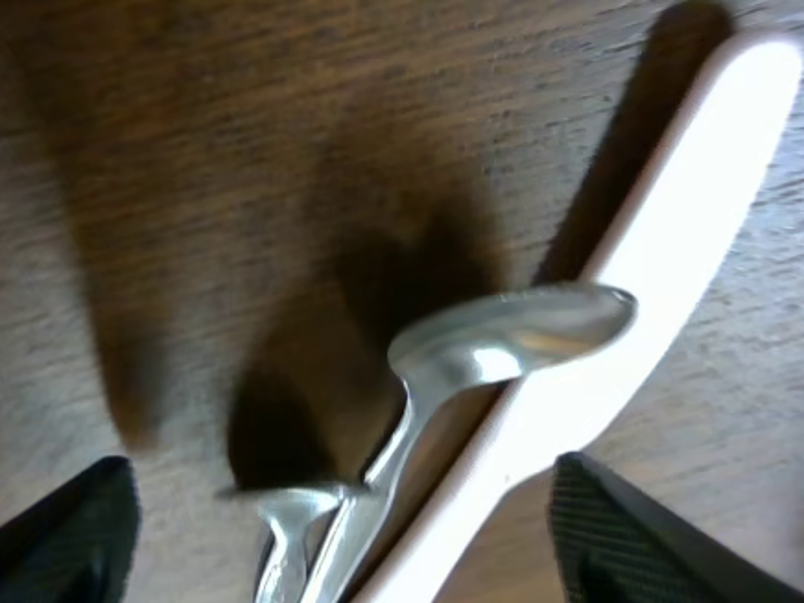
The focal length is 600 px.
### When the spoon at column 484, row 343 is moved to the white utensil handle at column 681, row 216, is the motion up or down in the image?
up

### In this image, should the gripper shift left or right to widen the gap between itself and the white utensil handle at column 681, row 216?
left

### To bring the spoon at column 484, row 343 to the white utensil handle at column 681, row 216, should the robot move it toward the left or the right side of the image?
right

